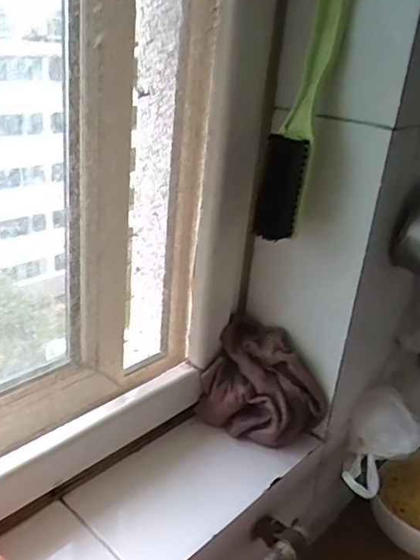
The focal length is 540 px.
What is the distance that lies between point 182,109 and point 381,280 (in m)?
0.266

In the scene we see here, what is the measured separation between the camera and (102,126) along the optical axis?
17.72 inches

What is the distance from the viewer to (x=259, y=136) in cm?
52.4

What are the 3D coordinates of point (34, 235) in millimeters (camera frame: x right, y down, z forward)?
(-157, -40, 482)

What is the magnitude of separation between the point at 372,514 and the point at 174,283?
344 mm

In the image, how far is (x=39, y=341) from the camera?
50.3 cm

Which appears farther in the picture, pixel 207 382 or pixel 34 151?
pixel 207 382

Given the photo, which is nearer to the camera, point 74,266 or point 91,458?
point 74,266

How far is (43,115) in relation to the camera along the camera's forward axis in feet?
1.470

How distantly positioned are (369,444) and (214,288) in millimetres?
236

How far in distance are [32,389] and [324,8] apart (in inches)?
15.53

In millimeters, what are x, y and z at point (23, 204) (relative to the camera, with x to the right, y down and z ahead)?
(-164, -67, 474)

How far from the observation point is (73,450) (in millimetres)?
572

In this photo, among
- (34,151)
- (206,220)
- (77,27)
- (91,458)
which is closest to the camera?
(77,27)

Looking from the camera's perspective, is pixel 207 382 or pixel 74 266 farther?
pixel 207 382

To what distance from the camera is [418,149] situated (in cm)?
48.9

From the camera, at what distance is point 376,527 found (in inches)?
24.48

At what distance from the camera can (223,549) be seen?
52.8 centimetres

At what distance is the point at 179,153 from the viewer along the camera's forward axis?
0.551m

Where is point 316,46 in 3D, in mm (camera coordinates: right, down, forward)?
(90, -198, 461)

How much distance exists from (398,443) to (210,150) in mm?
352

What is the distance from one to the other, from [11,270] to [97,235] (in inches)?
3.19

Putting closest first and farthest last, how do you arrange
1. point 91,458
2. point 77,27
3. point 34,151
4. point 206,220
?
point 77,27
point 34,151
point 206,220
point 91,458
